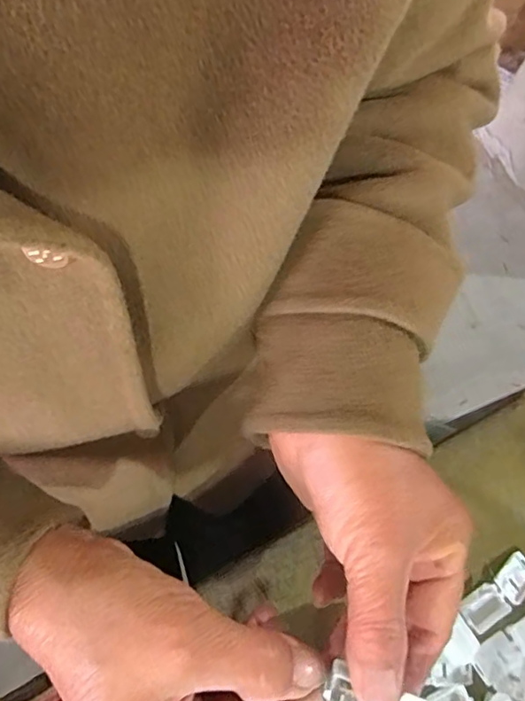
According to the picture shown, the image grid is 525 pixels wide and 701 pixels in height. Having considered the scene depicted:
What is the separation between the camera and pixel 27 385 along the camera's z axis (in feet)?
0.68

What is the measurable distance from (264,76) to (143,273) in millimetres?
82

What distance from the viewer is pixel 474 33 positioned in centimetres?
25.9

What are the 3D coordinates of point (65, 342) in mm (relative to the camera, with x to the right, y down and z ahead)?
(-72, -3, 202)

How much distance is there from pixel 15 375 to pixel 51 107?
0.332ft

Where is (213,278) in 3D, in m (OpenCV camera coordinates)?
(-0.019, -0.028, 0.218)

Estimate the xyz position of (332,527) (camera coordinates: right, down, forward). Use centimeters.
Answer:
(2.7, 6.9, 21.4)

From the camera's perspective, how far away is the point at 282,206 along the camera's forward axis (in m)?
0.20

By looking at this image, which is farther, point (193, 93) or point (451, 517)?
point (451, 517)

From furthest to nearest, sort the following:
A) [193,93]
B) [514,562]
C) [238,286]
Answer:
1. [514,562]
2. [238,286]
3. [193,93]

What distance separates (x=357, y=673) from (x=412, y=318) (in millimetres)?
139

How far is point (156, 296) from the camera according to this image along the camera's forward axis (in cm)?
21.9

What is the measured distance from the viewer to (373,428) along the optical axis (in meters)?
0.21

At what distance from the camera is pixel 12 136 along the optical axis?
0.480ft

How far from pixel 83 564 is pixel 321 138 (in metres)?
0.18

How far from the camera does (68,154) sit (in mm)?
156

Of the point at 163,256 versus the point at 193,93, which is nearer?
the point at 193,93

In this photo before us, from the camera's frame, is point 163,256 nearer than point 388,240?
Yes

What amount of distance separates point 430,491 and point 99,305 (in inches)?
5.86

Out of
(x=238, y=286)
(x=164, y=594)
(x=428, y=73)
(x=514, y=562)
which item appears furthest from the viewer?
(x=514, y=562)

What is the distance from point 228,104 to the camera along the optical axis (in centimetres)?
18.1

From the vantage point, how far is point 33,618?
0.653 feet

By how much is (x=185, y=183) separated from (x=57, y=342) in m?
0.07
